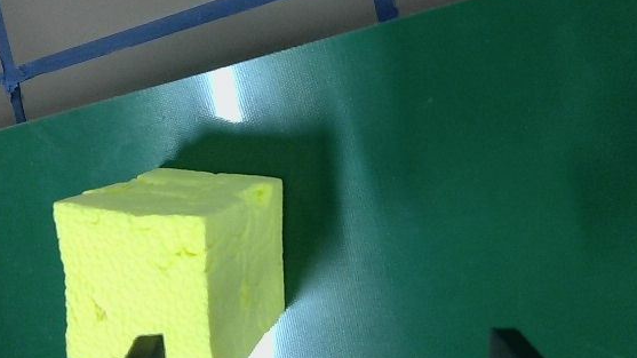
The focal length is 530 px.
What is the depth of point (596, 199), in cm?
17.6
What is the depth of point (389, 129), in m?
0.195
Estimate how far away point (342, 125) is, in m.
0.200
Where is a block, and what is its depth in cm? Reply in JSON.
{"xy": [172, 294], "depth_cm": 17.5}
